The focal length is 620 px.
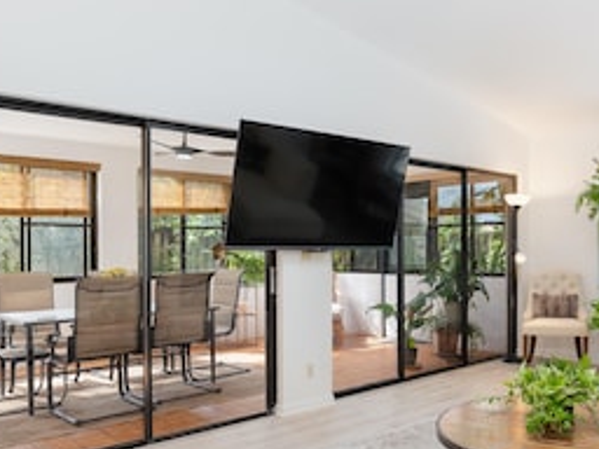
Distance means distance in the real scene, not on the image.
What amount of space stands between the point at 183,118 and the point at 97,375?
2.21 m

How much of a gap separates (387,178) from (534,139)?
2.37 meters

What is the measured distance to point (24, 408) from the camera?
4575 millimetres

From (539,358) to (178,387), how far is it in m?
3.41

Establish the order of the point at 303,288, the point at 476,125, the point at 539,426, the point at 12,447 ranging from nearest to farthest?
the point at 539,426 < the point at 12,447 < the point at 303,288 < the point at 476,125

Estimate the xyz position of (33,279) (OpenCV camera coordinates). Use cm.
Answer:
(-164, 37, 441)

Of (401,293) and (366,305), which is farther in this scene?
(366,305)

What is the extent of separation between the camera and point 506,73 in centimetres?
497

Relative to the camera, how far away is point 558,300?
5.68m

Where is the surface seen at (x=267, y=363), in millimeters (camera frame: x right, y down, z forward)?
(-184, 1014, 4594)

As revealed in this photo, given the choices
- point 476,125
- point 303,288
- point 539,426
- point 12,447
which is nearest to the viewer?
point 539,426

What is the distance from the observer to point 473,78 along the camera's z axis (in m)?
5.18

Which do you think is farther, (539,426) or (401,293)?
(401,293)

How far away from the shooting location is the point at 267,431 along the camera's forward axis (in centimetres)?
411

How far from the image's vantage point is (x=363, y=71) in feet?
16.1

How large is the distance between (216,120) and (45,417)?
2.26 metres

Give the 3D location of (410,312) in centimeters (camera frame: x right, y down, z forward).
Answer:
(106, 81, 563)

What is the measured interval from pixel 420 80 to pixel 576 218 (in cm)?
219

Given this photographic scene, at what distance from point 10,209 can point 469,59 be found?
3363 millimetres

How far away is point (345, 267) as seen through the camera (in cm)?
607

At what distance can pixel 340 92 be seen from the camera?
475 centimetres

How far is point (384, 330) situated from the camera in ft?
20.4

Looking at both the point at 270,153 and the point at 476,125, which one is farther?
the point at 476,125
